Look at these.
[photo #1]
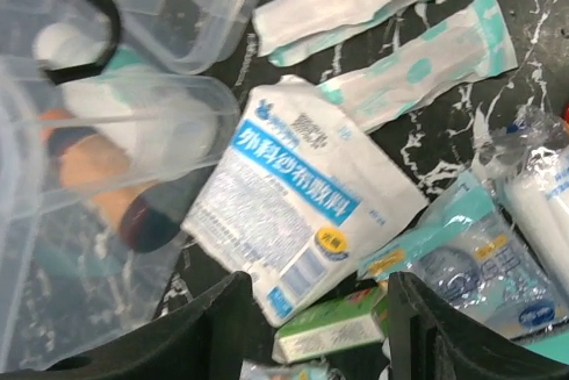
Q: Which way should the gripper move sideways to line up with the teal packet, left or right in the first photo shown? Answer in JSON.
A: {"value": "right"}
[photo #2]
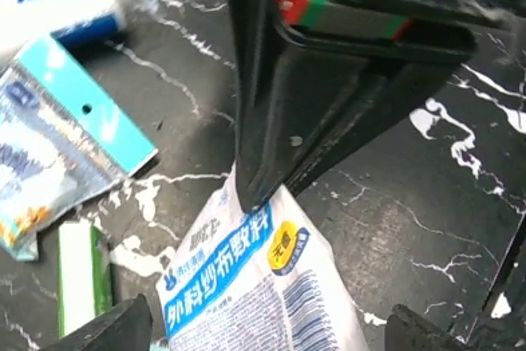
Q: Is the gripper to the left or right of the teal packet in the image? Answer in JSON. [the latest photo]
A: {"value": "right"}
